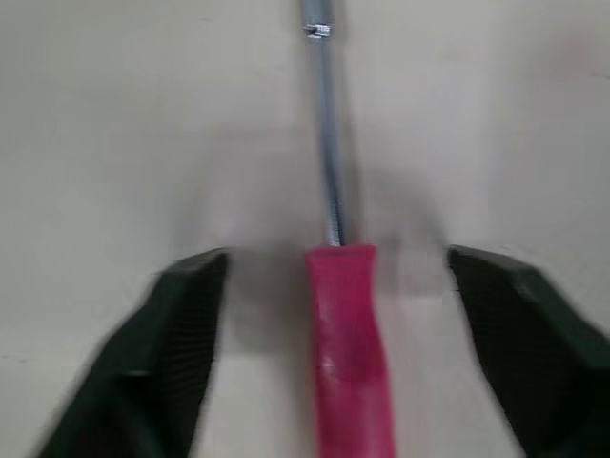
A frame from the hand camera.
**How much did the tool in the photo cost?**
Can't tell from the photo

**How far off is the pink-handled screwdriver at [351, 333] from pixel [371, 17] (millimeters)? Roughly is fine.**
roughly 83 mm

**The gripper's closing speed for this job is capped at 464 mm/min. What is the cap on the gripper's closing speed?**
464 mm/min

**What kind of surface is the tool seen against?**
A pale, whitish surface with small marks

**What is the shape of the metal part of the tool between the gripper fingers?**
A thin, straight rod

